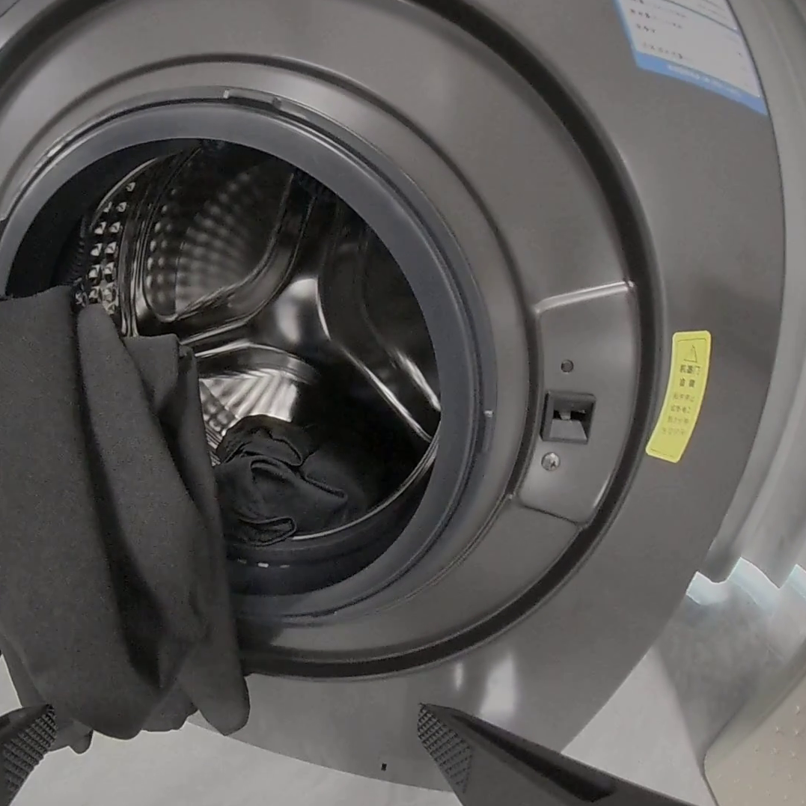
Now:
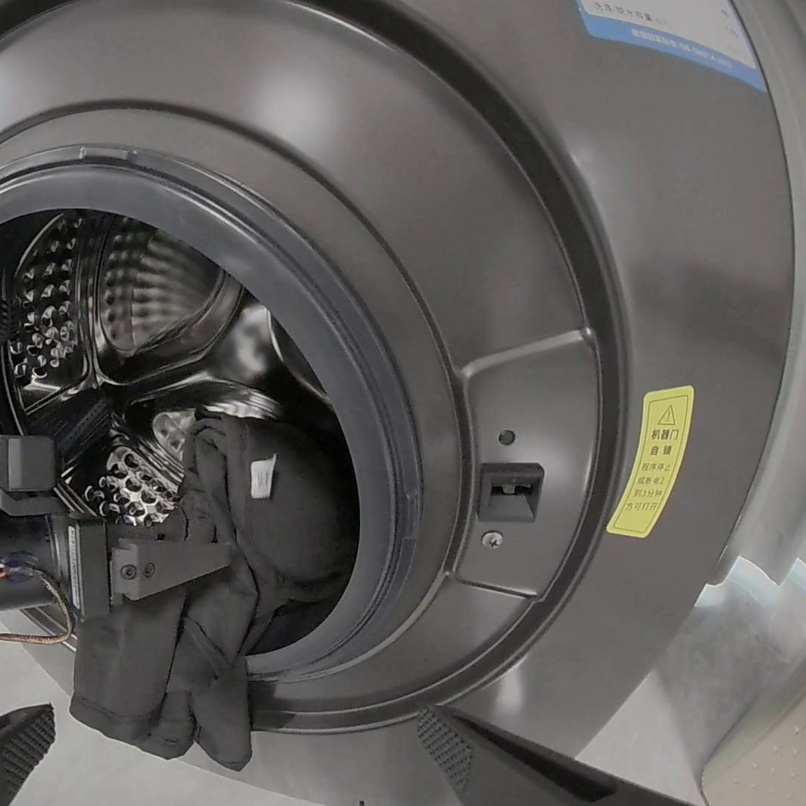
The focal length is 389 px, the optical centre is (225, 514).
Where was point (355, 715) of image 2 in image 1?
[398, 659]
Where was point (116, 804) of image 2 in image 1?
[129, 770]
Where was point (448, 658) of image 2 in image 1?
[499, 589]
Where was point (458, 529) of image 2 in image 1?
[522, 450]
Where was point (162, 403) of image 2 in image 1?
[199, 368]
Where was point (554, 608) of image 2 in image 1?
[599, 531]
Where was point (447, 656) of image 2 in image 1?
[498, 587]
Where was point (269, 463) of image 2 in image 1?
moved
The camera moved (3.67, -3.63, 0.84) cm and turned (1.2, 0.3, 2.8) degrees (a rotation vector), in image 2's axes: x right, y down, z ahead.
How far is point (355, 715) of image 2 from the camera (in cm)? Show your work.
Same point in image 1: (398, 659)
Lens distortion: too large to triangulate
Estimated depth: about 24.2 cm
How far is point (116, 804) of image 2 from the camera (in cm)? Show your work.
Same point in image 1: (129, 770)
Lens distortion: too large to triangulate
Estimated depth: about 48.0 cm
